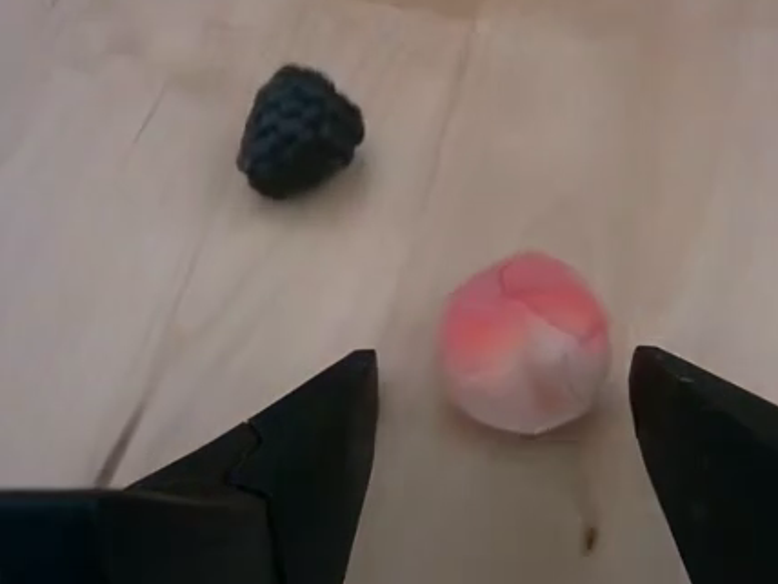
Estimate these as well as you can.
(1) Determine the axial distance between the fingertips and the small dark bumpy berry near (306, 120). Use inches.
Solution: Roughly 0.7 in
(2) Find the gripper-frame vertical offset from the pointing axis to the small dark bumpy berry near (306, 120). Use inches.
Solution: 1.8 in up
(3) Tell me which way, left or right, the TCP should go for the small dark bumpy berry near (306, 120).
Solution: Left
